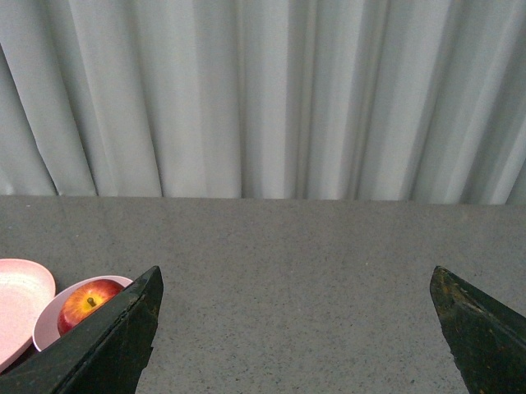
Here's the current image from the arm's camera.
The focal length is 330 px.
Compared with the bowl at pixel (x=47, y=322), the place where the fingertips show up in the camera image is higher.
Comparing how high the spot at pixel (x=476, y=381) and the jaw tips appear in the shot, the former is lower.
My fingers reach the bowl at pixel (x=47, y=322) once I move 27.2 centimetres left, 25.6 centimetres down and 19.1 centimetres forward.
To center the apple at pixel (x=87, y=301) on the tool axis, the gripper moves 20.4 centimetres left and 20.8 centimetres down.
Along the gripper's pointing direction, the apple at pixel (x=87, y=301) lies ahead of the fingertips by 18.0 centimetres.
